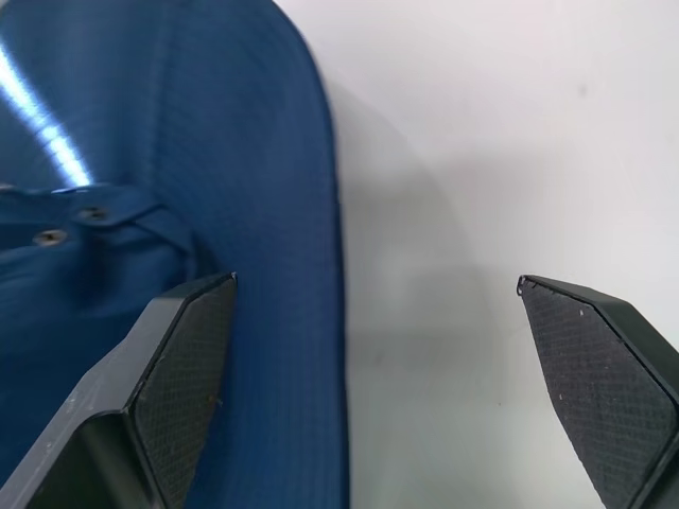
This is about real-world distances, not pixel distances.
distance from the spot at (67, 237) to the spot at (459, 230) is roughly 130 millimeters
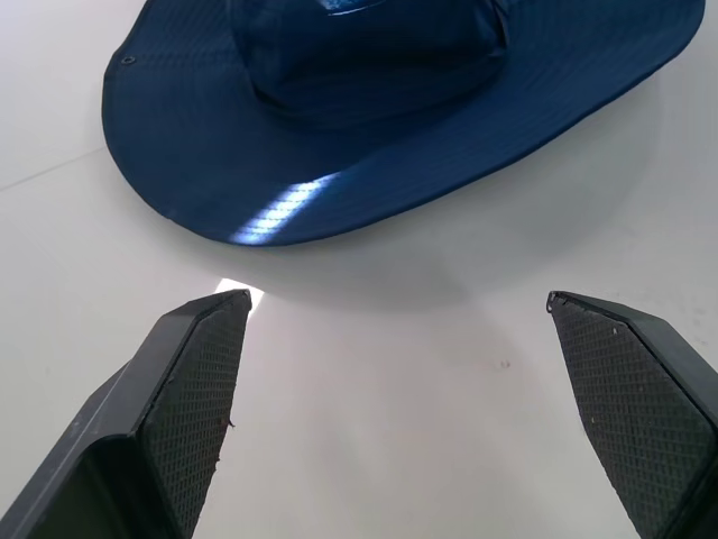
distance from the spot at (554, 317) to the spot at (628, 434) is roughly 33 millimeters
